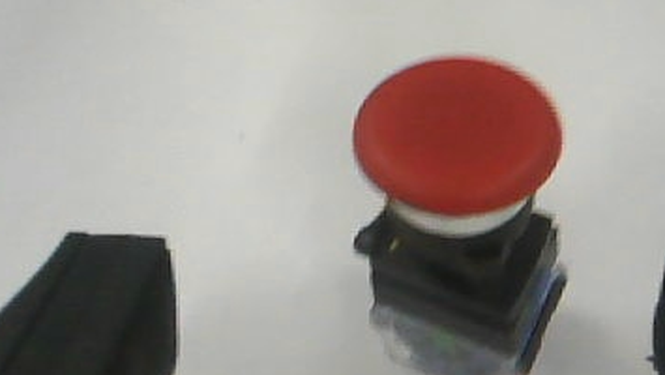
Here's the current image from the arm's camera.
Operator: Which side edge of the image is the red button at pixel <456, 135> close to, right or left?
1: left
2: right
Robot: 2
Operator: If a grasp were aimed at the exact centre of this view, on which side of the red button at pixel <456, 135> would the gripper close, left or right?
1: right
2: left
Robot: 2
